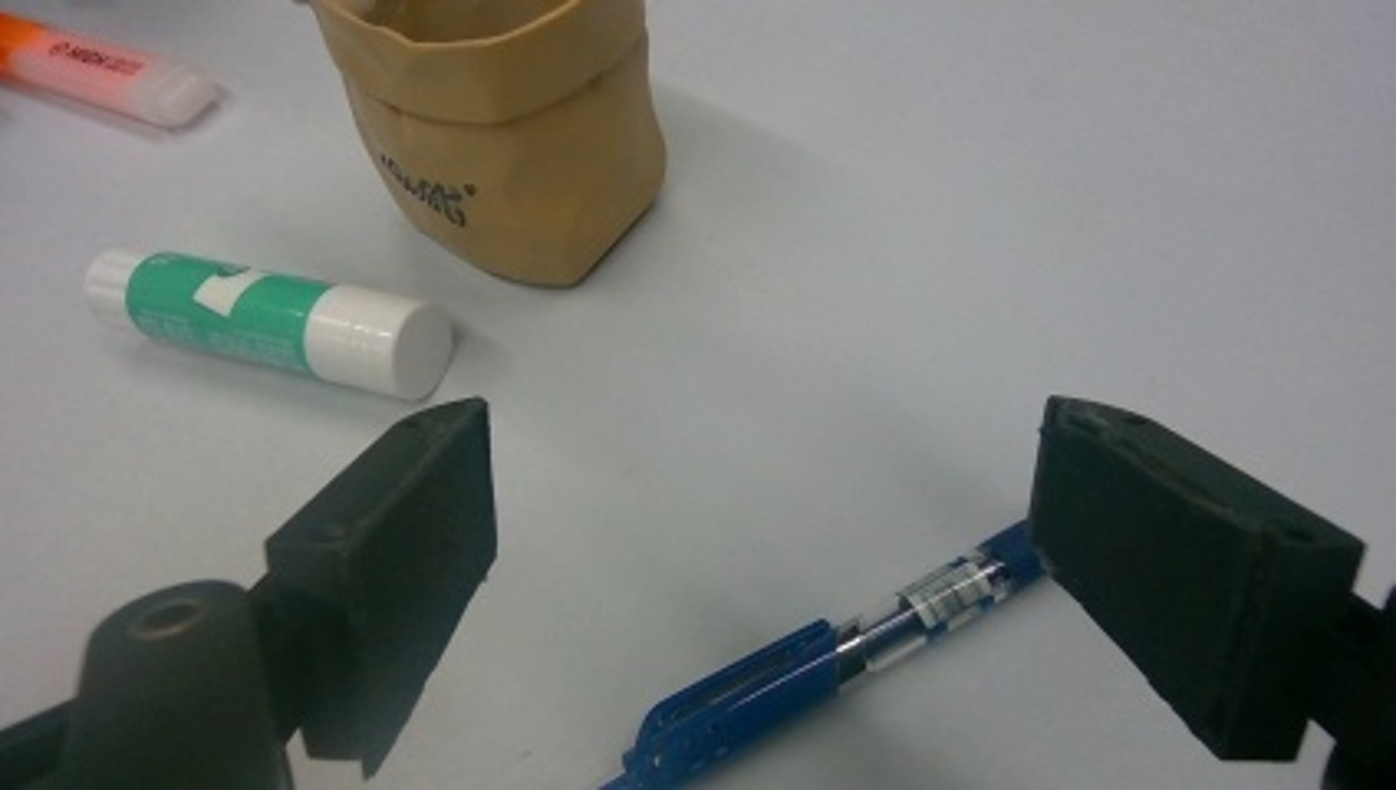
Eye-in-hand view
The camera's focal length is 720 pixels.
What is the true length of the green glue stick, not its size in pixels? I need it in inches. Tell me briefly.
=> 3.9 inches end to end.
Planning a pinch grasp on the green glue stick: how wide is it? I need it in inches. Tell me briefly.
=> 0.9 inches or so.
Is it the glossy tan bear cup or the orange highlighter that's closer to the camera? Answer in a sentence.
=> That would be the glossy tan bear cup.
